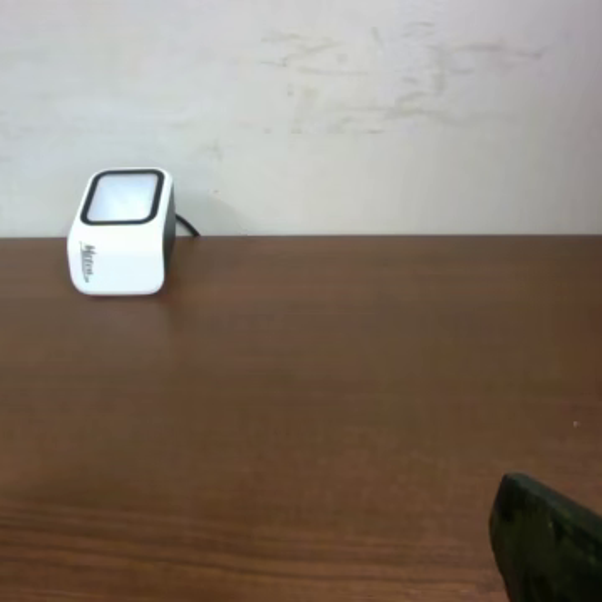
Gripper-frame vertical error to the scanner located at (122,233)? down 80 mm
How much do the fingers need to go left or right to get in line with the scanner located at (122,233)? left 100 mm
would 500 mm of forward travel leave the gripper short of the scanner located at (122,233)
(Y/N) N
